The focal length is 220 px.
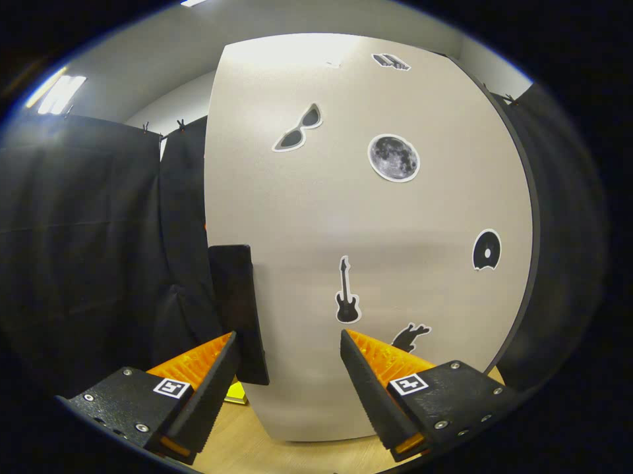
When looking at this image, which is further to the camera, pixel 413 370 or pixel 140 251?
pixel 140 251

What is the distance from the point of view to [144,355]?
0.631 meters

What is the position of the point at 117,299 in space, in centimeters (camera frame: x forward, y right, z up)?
(58.6, -83.6, -30.0)

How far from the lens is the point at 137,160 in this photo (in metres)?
0.760

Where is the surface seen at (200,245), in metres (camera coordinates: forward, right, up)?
(0.892, -0.533, -0.040)

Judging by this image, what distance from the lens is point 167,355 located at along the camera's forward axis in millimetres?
719

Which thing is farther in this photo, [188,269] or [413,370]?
[188,269]

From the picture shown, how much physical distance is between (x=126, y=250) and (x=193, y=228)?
0.357m

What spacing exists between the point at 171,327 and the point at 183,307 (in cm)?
14.4

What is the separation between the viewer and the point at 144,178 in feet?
2.684

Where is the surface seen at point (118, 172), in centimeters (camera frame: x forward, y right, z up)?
(63.7, -90.0, 37.0)

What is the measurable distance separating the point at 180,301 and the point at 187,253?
29.1 centimetres

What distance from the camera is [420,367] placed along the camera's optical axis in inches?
3.23

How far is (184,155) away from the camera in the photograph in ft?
3.158

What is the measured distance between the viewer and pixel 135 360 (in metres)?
0.575

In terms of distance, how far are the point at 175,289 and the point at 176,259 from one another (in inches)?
6.95

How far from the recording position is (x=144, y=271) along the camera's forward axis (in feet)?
2.500

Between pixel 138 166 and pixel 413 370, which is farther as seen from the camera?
pixel 138 166

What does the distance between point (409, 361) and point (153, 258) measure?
1123mm

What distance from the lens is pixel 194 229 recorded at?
0.905 m

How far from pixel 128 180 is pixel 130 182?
0.074ft
